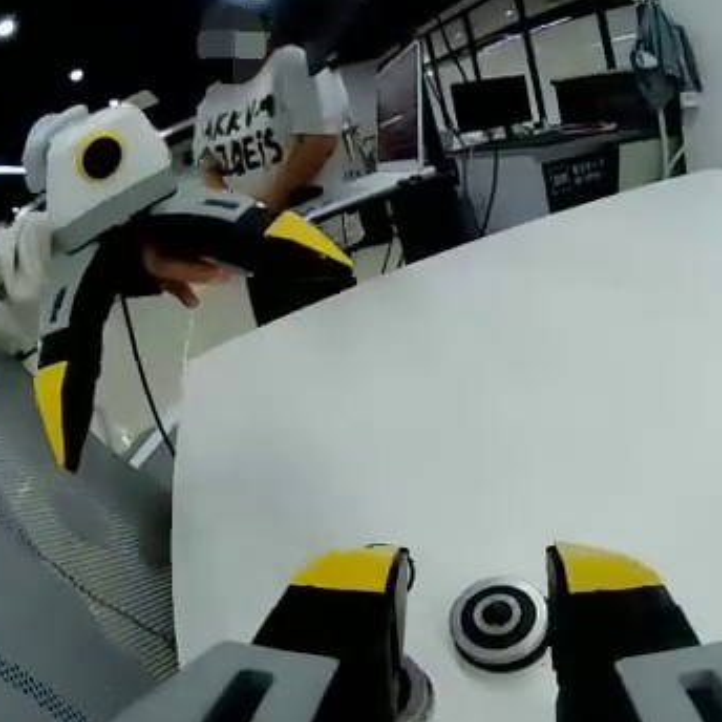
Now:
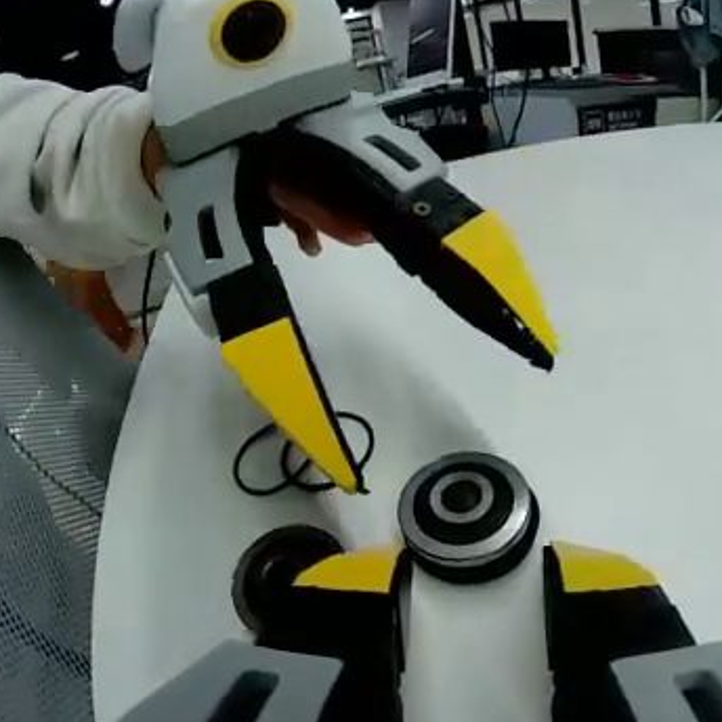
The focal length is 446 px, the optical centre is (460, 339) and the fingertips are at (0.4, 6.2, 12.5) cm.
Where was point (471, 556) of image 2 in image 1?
[504, 656]
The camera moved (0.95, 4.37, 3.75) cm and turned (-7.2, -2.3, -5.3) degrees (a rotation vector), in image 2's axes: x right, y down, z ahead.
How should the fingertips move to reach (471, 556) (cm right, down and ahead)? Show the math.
In image 1: (504, 656)
Lens distortion: too large to triangulate
Depth ~ 11.5 cm
Right of the camera ~ 0.3 cm
Down from the camera ~ 6.1 cm
Offset = (right, down, depth) - fingertips = (0.3, 6.1, 11.5) - (0.4, 6.2, 12.5) = (-0.1, -0.1, -1.0) cm
Between the fingers? yes
